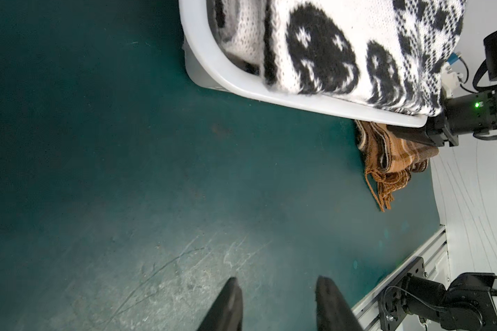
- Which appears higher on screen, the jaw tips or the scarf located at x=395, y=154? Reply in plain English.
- The scarf located at x=395, y=154 is higher in the camera image.
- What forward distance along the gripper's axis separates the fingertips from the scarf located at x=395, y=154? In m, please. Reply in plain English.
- 0.29 m or so.
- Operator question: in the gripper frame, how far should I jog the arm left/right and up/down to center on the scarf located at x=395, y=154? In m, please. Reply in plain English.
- You'd move 0.19 m right and 0.08 m down.
